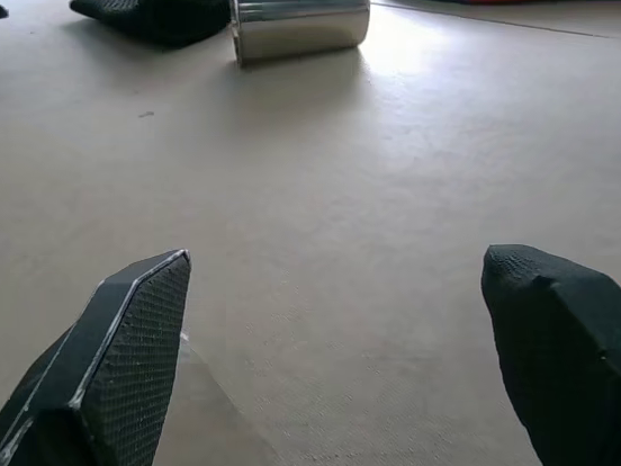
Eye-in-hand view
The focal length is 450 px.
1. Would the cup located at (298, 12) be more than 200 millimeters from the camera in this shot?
yes
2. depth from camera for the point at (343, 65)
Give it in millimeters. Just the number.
253
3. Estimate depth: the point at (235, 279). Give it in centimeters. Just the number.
14.1
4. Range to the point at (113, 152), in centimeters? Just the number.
20.3
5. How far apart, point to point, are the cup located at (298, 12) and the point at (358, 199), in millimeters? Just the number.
139
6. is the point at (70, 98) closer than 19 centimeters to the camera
no
